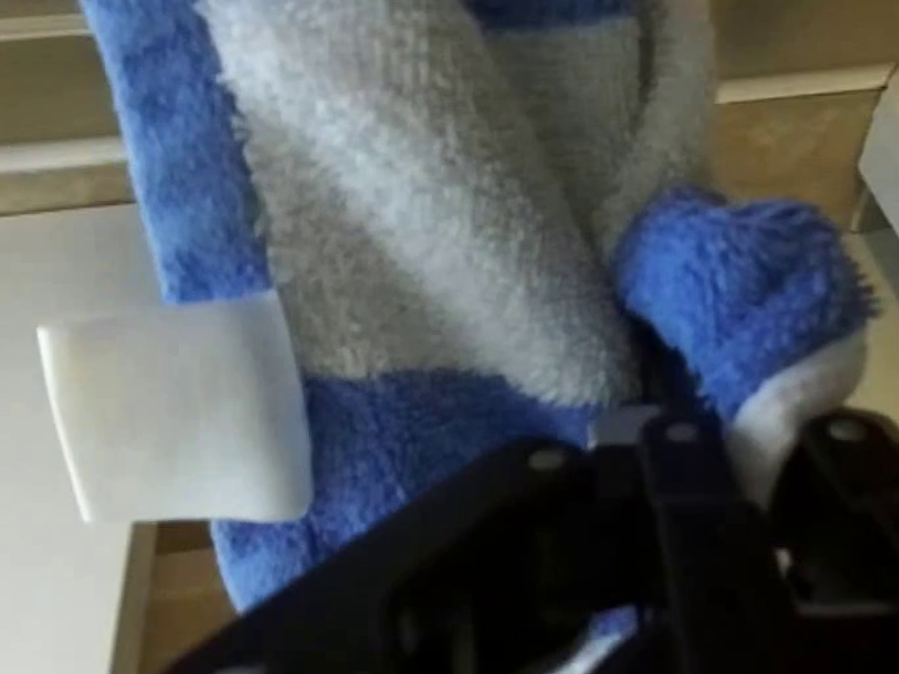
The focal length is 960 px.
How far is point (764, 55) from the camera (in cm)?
134.9
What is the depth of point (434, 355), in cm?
15.4
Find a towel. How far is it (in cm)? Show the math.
Position in the image: (515, 220)
Endpoints: (137, 197), (708, 39)
Size in pixels = √((708 − 137)² + (197 − 39)²) = 592 px
Physical size ≈ 9.5 cm
Depth = focal length × physical size / size in pixels = 960 × 9.5 / 592 = 15.4 cm
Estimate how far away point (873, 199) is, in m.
1.397
